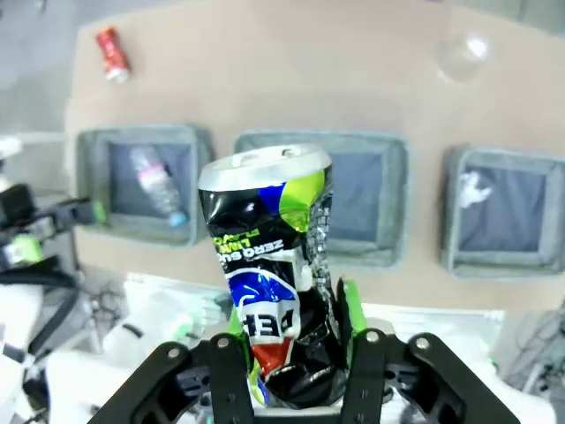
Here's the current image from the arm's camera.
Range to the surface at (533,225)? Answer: 50.8 cm.
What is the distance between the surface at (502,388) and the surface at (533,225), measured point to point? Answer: 33.7 cm.
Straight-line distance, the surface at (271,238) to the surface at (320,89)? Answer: 50.6 cm.
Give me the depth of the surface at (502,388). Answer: 48.3 cm.
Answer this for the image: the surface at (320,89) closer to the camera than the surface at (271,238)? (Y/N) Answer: N.
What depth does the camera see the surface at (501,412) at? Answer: 6.5 cm.
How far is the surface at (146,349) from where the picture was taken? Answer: 67.1 cm.
